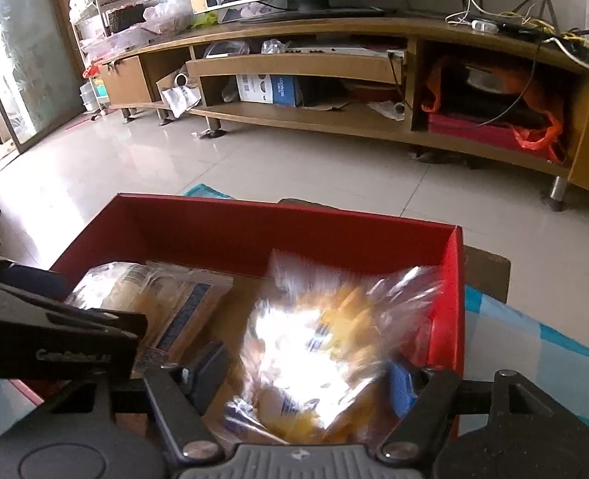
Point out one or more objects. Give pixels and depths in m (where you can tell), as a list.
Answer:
- long wooden TV stand (343, 103): 0.927 m
- waffle packet (329, 346)
- blue-and-white checked cloth (539, 341): 0.198 m

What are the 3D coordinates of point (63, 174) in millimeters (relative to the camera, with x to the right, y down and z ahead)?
(-1069, -324, 1299)

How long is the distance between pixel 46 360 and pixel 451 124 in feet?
2.650

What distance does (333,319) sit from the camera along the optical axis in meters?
0.123

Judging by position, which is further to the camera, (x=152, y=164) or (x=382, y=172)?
(x=152, y=164)

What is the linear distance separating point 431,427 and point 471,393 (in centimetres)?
2.5

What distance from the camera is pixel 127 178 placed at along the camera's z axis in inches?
42.80

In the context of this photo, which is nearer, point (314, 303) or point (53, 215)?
point (314, 303)

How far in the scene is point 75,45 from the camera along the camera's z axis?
1.872 metres

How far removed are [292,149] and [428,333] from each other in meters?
0.887

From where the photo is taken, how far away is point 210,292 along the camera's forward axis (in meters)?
0.243

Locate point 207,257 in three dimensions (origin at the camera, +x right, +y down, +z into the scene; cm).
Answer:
(-7.2, 1.4, 27.7)

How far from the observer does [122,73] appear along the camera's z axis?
1.294 meters

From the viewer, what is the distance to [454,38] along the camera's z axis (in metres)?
0.569

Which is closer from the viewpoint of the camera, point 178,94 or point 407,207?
point 407,207

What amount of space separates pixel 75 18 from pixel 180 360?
221.6 centimetres

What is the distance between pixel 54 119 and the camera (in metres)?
2.055

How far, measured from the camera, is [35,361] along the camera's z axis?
7.6 centimetres
